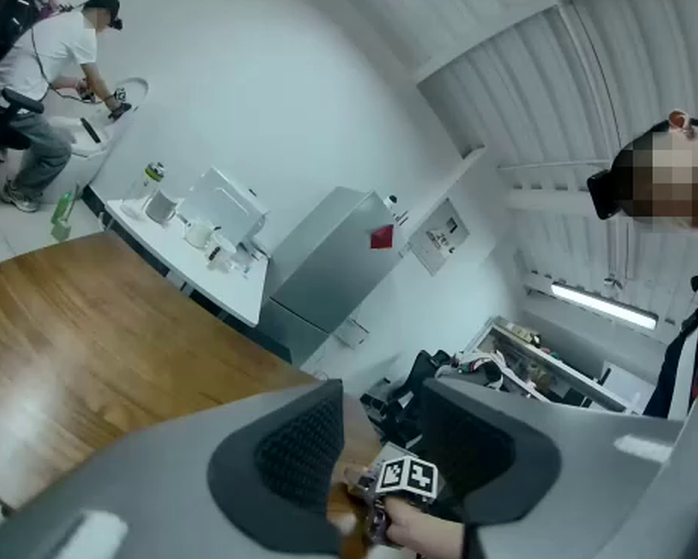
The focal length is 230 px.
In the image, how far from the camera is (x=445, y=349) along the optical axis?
8.297 ft

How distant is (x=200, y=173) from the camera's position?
145.2cm

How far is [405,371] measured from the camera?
239.7cm

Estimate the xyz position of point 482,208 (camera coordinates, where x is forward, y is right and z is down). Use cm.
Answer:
(203.7, 135.3, -73.8)

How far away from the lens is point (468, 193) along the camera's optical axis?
6.344 feet

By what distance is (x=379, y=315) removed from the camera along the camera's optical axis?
2.04m

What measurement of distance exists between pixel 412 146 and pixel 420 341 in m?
1.95

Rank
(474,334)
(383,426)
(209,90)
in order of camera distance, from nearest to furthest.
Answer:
(209,90)
(383,426)
(474,334)

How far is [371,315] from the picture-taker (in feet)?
6.60

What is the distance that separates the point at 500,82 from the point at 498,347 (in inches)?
123.70

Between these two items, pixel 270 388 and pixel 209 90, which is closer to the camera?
pixel 270 388

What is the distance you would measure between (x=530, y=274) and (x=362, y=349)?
2.90m

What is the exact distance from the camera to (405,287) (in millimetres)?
2035

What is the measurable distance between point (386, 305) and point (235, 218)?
4.806 feet

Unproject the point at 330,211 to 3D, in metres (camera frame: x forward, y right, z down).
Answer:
(1.472, -0.124, -0.446)

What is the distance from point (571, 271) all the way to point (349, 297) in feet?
9.68

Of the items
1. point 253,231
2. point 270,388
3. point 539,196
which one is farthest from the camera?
point 539,196

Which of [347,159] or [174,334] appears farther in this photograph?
[347,159]

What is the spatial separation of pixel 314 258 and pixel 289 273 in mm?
161

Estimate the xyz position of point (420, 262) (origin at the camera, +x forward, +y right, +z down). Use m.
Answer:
(1.994, 0.642, -0.151)

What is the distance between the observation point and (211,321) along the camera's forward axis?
0.60 meters

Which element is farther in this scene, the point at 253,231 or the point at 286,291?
the point at 286,291

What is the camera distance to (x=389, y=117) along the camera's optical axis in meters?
1.68
